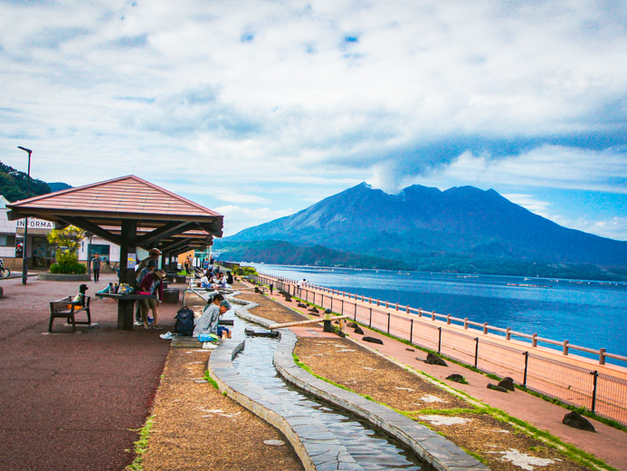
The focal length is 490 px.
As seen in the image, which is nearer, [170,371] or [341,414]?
[341,414]

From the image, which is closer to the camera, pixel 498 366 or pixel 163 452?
pixel 163 452

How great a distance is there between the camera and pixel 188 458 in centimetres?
450

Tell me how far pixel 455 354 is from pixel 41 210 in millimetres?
13798

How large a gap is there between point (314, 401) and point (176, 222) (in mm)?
7155

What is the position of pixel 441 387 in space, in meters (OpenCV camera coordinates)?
(2.18, 2.60, 8.42)

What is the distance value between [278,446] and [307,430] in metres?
0.33

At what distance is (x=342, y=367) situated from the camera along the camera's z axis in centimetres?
958

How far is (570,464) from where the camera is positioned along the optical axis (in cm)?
511

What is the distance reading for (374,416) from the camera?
5.91 meters

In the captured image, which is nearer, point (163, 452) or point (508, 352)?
point (163, 452)

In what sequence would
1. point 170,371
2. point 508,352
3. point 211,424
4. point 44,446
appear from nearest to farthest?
point 44,446 → point 211,424 → point 170,371 → point 508,352

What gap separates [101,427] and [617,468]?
5.62 metres

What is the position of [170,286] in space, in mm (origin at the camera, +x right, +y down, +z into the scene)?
(-8188, 2936, 28209)

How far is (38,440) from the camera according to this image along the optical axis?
184 inches

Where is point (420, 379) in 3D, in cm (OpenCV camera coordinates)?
(196, 264, 904)

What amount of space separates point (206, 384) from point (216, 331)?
381 cm

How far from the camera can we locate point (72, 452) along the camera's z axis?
14.6 feet

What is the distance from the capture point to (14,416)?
17.4ft

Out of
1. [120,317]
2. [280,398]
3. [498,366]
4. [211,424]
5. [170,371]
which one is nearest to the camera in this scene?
[211,424]

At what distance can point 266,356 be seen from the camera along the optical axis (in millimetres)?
10135

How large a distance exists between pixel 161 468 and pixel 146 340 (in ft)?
22.3

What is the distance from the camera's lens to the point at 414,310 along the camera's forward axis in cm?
3723
